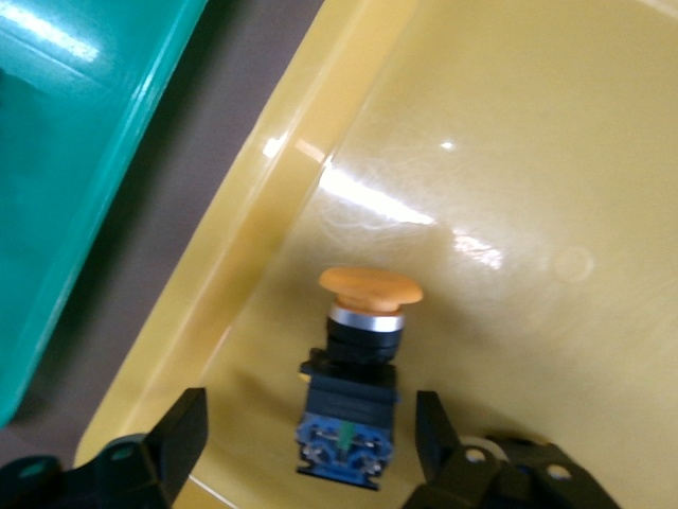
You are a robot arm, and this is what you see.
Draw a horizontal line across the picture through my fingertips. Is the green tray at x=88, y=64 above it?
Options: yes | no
yes
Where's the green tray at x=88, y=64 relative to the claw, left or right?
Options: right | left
left
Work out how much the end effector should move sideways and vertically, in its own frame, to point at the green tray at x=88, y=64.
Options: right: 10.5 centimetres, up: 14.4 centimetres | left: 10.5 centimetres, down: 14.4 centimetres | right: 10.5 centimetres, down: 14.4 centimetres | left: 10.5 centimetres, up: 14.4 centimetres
left: 10.5 centimetres, up: 14.4 centimetres
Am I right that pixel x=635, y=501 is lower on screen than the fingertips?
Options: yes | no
yes
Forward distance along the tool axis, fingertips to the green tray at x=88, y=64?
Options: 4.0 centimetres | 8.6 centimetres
4.0 centimetres
